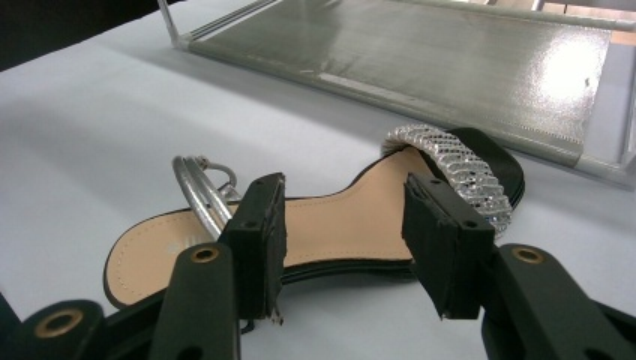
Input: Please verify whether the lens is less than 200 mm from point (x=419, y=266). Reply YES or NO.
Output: YES
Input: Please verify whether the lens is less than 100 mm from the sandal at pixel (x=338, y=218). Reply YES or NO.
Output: NO
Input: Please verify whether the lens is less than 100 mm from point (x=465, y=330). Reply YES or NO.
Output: NO
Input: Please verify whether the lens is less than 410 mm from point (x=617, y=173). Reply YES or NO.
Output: YES
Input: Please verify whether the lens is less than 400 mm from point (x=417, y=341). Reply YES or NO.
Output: YES
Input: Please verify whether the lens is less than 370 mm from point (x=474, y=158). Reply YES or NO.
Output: YES
